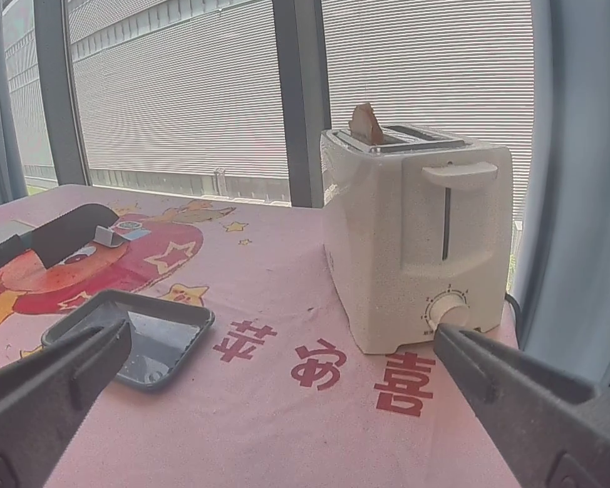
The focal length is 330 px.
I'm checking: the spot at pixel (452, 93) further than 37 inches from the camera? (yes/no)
no
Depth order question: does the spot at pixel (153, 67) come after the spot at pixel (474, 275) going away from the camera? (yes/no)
yes
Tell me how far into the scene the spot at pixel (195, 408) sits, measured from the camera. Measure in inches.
9.0 inches
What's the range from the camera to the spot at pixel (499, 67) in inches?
23.5 inches
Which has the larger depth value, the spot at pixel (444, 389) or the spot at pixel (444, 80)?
the spot at pixel (444, 80)
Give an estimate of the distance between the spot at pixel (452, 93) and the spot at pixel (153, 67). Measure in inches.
41.5 inches
